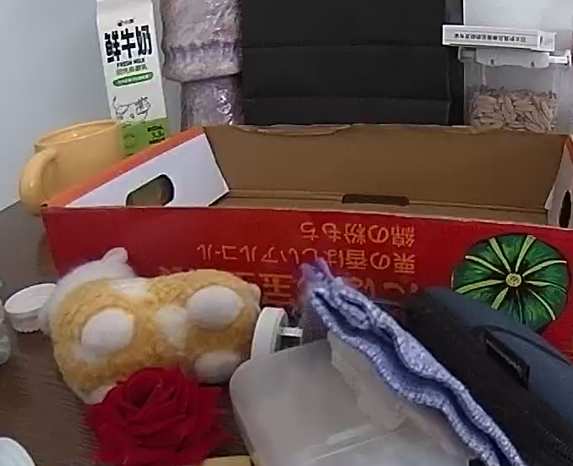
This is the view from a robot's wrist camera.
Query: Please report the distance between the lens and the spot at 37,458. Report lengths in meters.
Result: 0.264 m
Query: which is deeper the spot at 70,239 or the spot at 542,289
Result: the spot at 70,239
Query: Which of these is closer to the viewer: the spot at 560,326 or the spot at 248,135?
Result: the spot at 560,326
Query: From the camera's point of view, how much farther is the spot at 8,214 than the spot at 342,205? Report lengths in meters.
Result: 0.128 m
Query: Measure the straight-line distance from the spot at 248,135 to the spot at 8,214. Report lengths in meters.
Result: 0.304 m
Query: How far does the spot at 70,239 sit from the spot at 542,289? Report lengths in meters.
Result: 0.277 m
